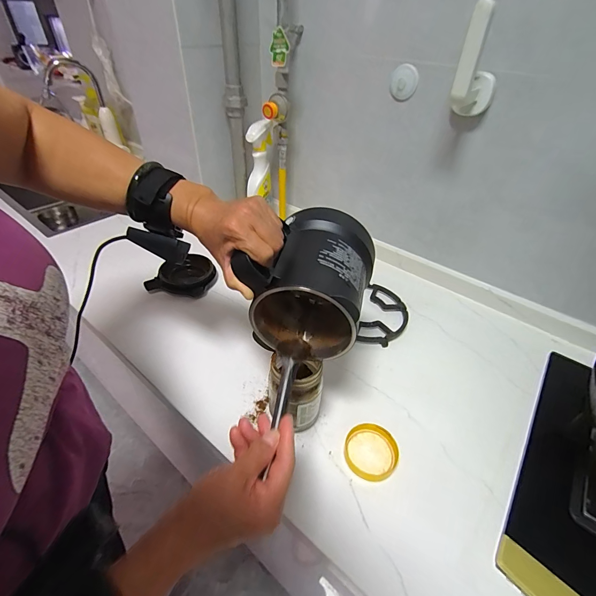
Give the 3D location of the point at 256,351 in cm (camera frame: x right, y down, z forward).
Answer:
(-7.5, 9.6, 58.9)

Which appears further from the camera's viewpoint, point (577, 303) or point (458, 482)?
point (577, 303)

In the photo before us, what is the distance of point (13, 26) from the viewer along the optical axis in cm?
172.0

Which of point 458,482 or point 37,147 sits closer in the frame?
point 37,147

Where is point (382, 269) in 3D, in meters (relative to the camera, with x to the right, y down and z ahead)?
(0.211, -0.070, 0.816)

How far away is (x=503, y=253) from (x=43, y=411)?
75.6 cm

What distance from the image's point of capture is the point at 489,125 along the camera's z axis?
570mm

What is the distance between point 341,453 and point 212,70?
764mm

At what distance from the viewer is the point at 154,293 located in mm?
699

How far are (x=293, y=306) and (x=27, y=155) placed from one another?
34.3 centimetres

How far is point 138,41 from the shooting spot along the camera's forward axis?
0.671 m

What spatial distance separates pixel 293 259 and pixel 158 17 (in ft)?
1.990

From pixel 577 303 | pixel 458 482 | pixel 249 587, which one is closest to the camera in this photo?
pixel 458 482

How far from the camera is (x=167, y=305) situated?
2.249ft

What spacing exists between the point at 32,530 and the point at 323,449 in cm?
32.1

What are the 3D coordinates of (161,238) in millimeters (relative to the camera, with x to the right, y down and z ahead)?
(-163, -71, 392)

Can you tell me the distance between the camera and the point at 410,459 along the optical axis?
0.460 meters

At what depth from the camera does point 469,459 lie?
462 mm

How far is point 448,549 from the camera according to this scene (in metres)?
0.384

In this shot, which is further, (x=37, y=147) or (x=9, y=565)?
(x=37, y=147)

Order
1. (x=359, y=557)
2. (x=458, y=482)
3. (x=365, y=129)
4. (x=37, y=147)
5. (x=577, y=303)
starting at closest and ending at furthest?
1. (x=37, y=147)
2. (x=359, y=557)
3. (x=458, y=482)
4. (x=577, y=303)
5. (x=365, y=129)

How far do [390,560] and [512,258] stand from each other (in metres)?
0.575

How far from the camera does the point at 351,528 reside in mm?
394
